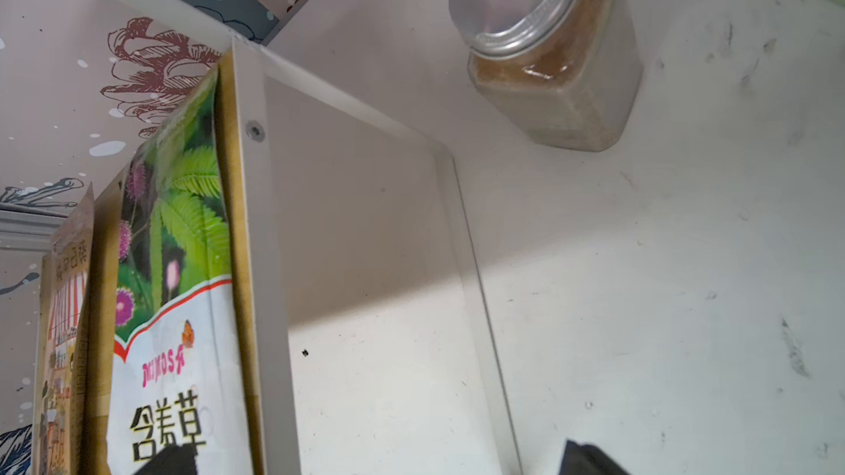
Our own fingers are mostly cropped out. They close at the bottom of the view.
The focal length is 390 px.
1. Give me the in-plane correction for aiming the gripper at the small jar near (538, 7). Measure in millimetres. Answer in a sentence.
For the TCP to aim directly at the small jar near (538, 7), the required in-plane correction is 51 millimeters right and 95 millimeters up.
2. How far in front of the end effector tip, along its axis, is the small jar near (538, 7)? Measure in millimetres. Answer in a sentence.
Counting only the direction the gripper points, the small jar near (538, 7) is ahead of the jaw tips by 81 millimeters.
